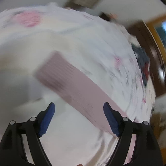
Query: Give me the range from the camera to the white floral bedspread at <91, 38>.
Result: Approximately 281 millimetres
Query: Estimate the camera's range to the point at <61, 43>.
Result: Approximately 183 millimetres
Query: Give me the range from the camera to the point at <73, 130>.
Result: Approximately 159 millimetres
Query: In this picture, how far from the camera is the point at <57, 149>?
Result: Approximately 123 millimetres
